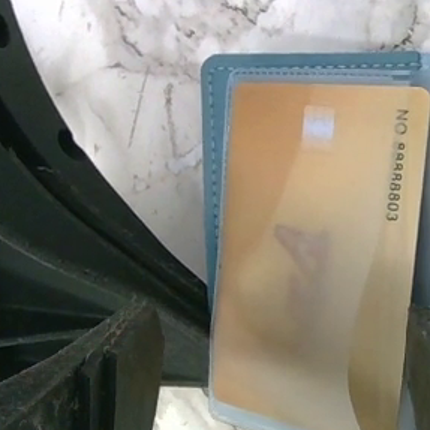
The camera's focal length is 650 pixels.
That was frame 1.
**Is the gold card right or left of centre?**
right

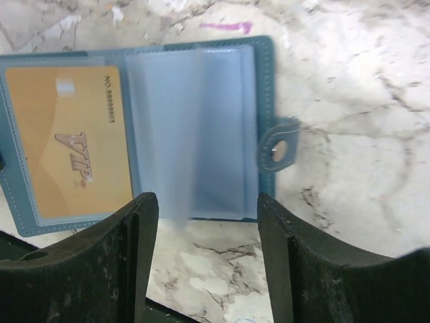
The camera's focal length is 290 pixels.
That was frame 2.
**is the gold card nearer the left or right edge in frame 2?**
left

